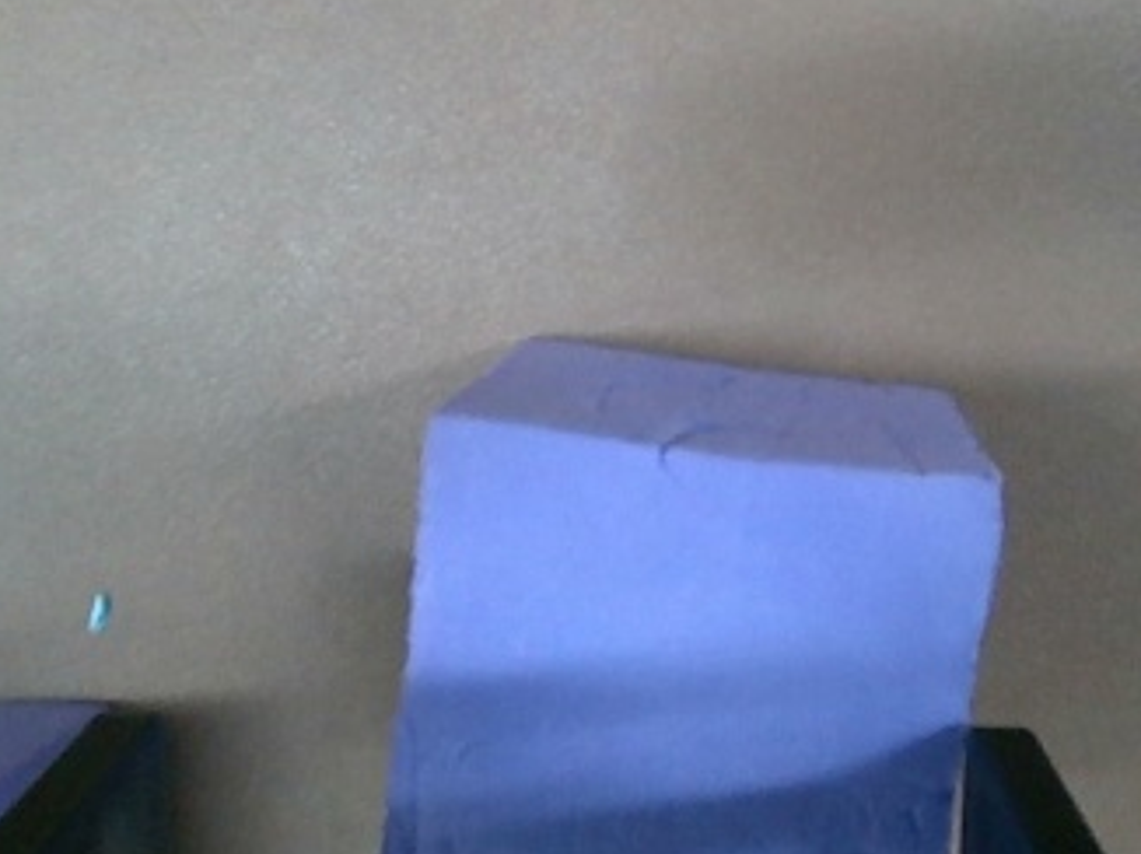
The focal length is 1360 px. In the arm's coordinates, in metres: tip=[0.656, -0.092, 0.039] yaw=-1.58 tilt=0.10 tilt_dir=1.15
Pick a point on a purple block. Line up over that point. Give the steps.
Purple block: at (698, 673)
Going straight down, the gripper lands at: (566, 793)
Offset right in the image ≈ 0.018 m
Offset up in the image ≈ 0.022 m
Image right, in the arm's axes = (cos(yaw), sin(yaw)) = (cos(-1.58), sin(-1.58)) = (-0.009, -1.000)
Image up, in the arm's axes = (-sin(yaw), cos(yaw)) = (1.000, -0.009)
Move = offset right * image right + offset up * image up = 0.018 * (-0.009, -1.000) + 0.022 * (1.000, -0.009) = (0.022, -0.018) m
New position = tip + move = (0.656, -0.092) + (0.022, -0.018) = (0.678, -0.110) m
Length of the move = sqrt(0.022^2 + (-0.018)^2) = 0.028 m
Lined up before moving (within 0.02 m)? 0.028 >= 0.02, so no
